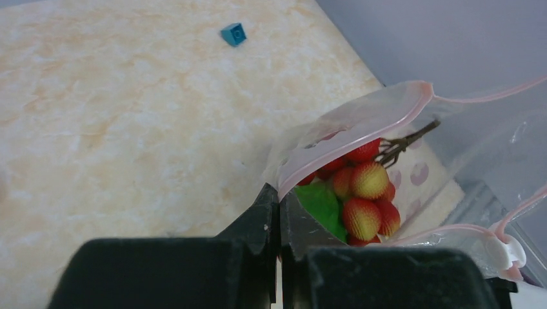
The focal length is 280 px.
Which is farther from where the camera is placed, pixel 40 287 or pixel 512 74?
pixel 512 74

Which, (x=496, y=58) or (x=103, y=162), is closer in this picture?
(x=103, y=162)

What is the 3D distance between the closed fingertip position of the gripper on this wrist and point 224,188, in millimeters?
299

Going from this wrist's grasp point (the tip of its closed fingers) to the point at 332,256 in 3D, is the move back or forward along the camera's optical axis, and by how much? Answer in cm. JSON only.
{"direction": "back", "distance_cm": 11.7}

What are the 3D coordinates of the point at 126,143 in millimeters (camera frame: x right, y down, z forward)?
(-225, -17, 411)

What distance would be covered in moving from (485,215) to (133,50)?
2.508 feet

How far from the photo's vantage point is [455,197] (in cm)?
59.7

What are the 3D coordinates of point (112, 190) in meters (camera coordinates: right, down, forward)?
(-0.230, 0.050, 0.384)

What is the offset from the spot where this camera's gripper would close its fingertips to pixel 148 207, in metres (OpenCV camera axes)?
(-0.182, 0.056, 0.242)

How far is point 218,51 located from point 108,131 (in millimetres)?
238

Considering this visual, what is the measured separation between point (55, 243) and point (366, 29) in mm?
698

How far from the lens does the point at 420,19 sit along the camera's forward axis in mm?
551

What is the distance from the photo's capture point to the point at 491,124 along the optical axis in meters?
0.55

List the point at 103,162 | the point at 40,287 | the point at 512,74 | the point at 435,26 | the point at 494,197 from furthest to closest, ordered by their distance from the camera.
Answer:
1. the point at 494,197
2. the point at 435,26
3. the point at 512,74
4. the point at 103,162
5. the point at 40,287

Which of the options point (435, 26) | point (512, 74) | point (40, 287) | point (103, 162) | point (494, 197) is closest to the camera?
point (40, 287)

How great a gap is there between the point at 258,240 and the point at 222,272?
0.151ft

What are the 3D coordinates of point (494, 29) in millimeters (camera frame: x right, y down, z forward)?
(369, -213, 469)

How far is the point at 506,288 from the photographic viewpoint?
34.3 centimetres

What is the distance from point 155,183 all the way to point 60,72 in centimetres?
22.5

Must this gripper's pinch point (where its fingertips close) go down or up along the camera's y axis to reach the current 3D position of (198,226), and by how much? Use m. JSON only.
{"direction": "down", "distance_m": 0.086}

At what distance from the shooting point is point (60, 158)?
1.238ft

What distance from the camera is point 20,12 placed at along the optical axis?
428 millimetres

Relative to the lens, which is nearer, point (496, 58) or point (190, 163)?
point (190, 163)

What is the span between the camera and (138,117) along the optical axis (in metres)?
0.43

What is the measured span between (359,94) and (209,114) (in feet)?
1.06

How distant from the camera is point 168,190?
0.41 m

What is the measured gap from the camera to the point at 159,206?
1.297 feet
